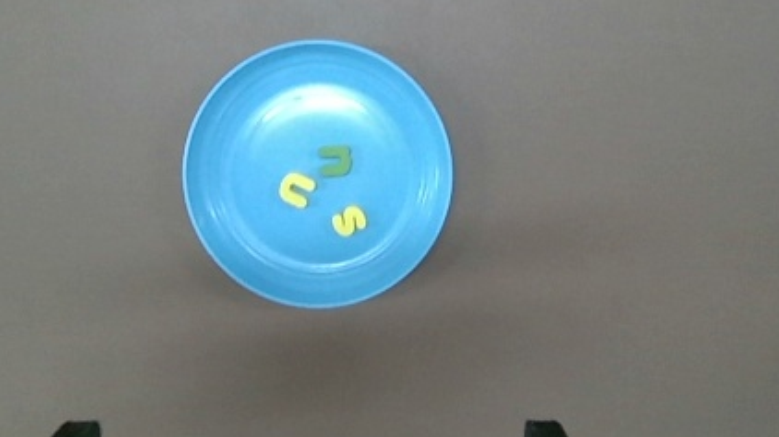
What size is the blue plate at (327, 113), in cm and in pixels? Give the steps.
True size ≈ 19.6 cm
Edges: (183, 174), (451, 174)
Apparent size = 451 - 183 = 268 px
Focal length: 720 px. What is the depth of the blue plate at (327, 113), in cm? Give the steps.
Depth = focal length × true size / apparent size = 720 × 19.6 / 268 = 52.7 cm
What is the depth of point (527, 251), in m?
0.555
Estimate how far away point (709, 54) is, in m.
0.545
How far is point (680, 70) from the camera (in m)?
0.545
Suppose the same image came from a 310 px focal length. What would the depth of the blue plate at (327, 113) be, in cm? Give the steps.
Depth = focal length × true size / apparent size = 310 × 19.6 / 268 = 22.7 cm
